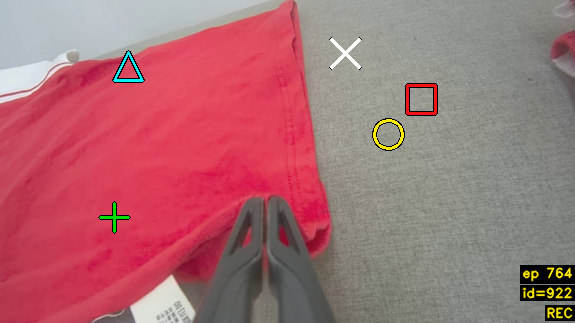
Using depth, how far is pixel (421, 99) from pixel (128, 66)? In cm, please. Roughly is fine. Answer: approximately 28 cm
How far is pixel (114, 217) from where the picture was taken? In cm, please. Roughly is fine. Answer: approximately 20 cm
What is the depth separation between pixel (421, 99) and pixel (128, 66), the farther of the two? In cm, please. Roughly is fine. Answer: approximately 11 cm
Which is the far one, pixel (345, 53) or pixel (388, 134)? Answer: pixel (345, 53)
